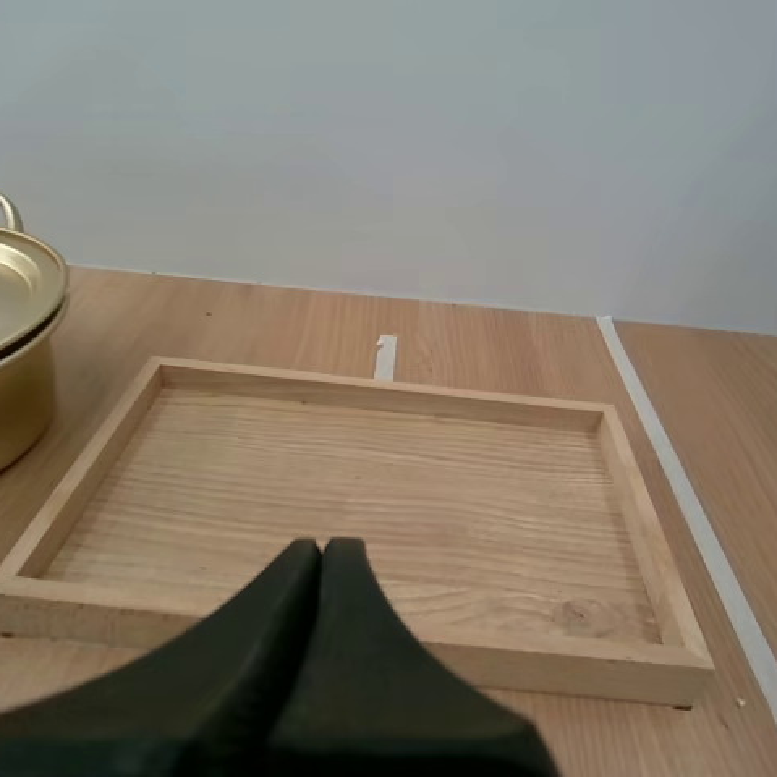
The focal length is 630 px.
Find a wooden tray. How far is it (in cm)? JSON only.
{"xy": [502, 513], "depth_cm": 29.4}
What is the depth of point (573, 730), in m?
0.219
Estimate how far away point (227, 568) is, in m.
0.256
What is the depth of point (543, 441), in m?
0.341
